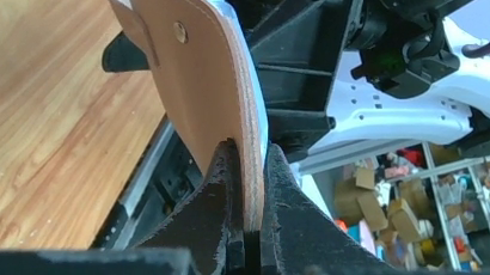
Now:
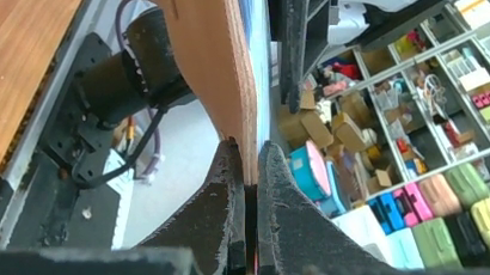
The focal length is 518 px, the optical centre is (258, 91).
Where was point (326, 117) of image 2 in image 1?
[384, 201]
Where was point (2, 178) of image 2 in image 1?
[121, 204]
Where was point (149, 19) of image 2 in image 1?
hidden
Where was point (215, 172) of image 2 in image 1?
on the gripper
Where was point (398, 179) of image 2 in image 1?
out of view
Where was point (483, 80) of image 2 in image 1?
out of view
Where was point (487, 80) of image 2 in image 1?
out of view
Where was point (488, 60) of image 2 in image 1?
out of view
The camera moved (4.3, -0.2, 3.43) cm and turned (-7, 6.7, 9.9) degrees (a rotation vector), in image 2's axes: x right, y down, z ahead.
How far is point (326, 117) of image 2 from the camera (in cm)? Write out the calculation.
Match in image 1: (384, 201)
Lens distortion: small
With the camera's turn undone = (384, 201) rotated by (7, -6.7, -9.9) degrees = (331, 118)
Parallax in x = 331 - 326 = 5 px, too small to triangulate
Estimated depth ~ 467.7 cm
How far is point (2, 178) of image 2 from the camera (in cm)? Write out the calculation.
Match in image 1: (121, 204)
Lens distortion: small
With the camera's turn undone = (121, 204) rotated by (7, -6.7, -9.9) degrees = (75, 169)
Parallax in x = 75 - 2 = 73 px
Pixels from centre = 75 - 258 = -183 px
Depth = (focal length * move right - pixels from centre * move ahead) / parallax = (518 * 4.3 - (-183) * 3.43) / 73 = (2227.4 - (-627.69)) / 73 = 2855.09 / 73 = 39.1 cm
